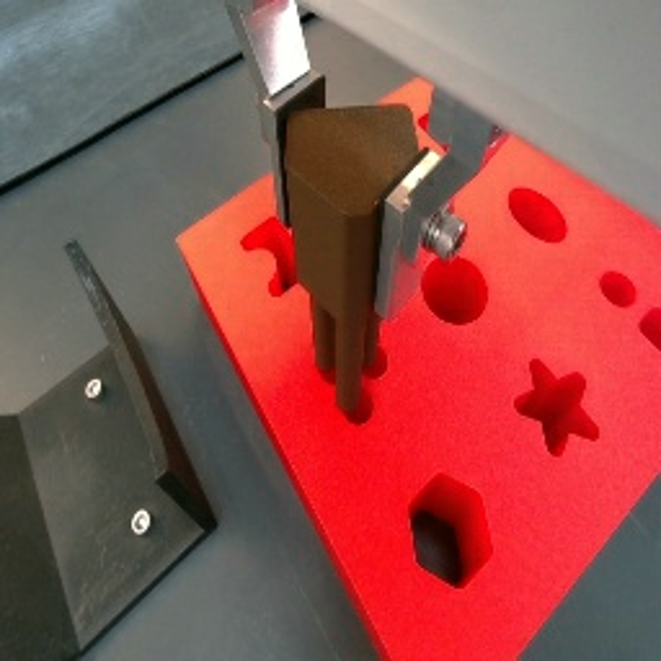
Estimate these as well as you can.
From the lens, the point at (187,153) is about 34 cm away.
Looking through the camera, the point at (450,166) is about 10 cm away.
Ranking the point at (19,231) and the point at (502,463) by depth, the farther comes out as the point at (19,231).
